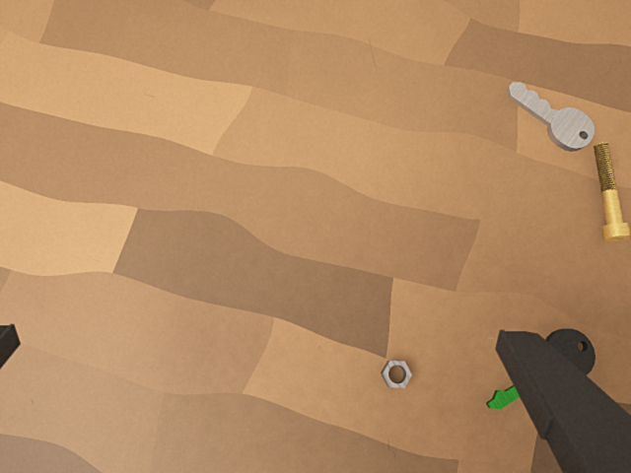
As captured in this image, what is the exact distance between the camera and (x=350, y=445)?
0.583 ft

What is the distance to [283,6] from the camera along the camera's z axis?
0.22 meters

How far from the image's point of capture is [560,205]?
205 mm

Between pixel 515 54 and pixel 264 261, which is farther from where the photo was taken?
pixel 515 54

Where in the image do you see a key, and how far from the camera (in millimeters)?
(568, 348), 187 millimeters

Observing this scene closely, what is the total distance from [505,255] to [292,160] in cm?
9.7

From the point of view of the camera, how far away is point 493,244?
0.654 ft

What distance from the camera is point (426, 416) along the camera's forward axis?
0.18 meters

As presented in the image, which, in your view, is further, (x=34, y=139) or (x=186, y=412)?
(x=34, y=139)

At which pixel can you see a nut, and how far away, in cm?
[405, 373], 18.1 cm

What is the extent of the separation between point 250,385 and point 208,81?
12.9cm

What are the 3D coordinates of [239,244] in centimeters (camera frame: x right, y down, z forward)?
(-3.1, 0.3, 19.3)

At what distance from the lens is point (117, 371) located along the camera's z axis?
0.18 metres

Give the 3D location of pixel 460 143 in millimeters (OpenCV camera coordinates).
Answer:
(63, -41, 210)

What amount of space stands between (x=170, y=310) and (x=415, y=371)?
0.10m

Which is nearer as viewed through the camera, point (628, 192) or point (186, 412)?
point (186, 412)

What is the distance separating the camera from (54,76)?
207 millimetres

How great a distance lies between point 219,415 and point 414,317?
0.08 m

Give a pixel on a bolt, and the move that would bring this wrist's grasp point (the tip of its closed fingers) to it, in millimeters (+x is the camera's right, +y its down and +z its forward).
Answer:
(609, 196), offset (135, -39, 93)

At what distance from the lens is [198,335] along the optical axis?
7.25 inches
